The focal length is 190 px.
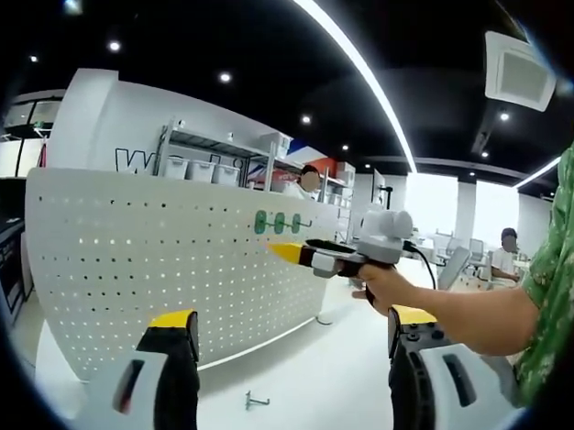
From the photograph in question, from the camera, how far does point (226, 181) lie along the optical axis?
2.260m

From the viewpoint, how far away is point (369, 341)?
43.8 cm

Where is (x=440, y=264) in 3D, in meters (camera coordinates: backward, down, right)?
(-3.804, 1.272, 4.052)

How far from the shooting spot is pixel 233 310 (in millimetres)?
335

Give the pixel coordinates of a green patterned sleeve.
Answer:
(551, 271)

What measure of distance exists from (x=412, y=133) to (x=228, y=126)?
3558 millimetres

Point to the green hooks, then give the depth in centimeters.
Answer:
[279, 222], 39.8 centimeters

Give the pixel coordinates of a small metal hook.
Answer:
[249, 400]

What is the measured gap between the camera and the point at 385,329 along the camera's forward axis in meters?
0.493

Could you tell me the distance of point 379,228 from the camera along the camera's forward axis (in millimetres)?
239

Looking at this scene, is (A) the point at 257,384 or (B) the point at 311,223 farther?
(B) the point at 311,223

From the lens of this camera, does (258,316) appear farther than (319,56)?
No

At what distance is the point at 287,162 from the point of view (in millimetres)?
3073

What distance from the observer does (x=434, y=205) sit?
4.607m

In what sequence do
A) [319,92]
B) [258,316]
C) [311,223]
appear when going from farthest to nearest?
1. [319,92]
2. [311,223]
3. [258,316]

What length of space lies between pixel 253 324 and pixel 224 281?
142mm

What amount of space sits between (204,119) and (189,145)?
1.697 ft

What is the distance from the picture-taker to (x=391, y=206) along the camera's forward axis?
5.540 m

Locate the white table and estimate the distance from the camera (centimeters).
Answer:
[313, 381], 29.1 centimeters

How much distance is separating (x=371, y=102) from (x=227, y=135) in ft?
7.573

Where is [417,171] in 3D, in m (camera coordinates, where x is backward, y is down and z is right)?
(-4.954, -1.380, 4.065)
